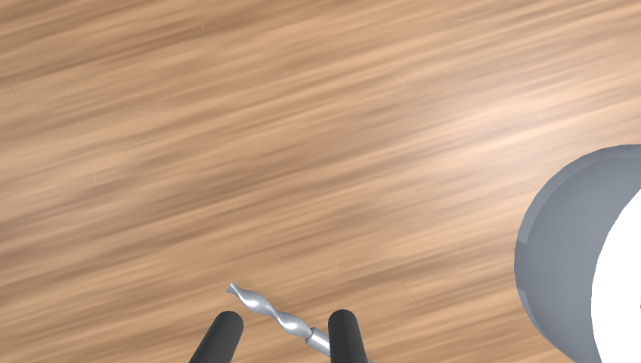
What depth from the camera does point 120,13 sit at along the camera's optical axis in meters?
0.161

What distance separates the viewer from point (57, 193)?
0.544 feet

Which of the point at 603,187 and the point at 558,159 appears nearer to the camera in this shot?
the point at 603,187

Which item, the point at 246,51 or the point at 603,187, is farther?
the point at 246,51

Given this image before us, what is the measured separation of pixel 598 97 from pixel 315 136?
0.136 m

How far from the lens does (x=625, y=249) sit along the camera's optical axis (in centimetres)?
12.4

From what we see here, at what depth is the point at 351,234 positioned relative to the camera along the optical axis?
0.170 metres

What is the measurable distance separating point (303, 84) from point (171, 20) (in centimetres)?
6.7

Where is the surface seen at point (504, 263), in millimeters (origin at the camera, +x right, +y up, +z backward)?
(90, -40, -173)

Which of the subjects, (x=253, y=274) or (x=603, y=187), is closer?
(x=603, y=187)

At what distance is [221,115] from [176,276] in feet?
0.262

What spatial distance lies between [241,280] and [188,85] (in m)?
0.095

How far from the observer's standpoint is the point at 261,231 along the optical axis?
0.169 metres

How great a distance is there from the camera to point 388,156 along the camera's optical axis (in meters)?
0.168

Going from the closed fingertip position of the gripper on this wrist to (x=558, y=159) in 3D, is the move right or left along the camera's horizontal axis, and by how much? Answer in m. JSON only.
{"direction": "right", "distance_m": 0.126}

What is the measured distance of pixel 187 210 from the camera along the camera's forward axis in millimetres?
168

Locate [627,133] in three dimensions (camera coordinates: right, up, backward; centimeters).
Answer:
(14.8, 2.3, -17.0)

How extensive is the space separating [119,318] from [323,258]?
0.102 metres

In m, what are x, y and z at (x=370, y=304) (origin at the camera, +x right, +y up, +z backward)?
(0.025, -0.060, -0.173)

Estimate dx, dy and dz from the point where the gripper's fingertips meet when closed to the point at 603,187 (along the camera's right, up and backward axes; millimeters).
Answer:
(122, 46, -18)

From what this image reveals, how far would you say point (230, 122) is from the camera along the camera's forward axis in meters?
0.165

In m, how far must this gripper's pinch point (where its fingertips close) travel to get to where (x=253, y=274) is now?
0.055

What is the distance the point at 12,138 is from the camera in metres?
0.164

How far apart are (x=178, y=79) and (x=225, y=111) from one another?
0.026 metres
